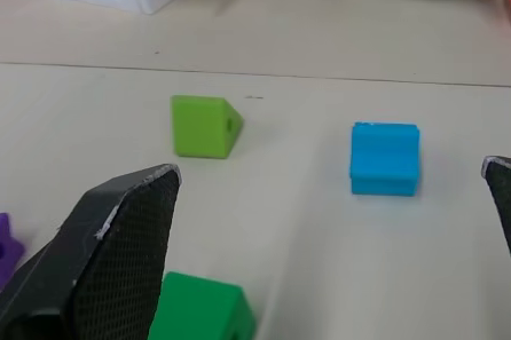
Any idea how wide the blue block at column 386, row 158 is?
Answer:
1.2 inches wide.
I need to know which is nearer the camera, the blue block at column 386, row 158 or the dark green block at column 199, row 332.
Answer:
It looks like the dark green block is nearer.
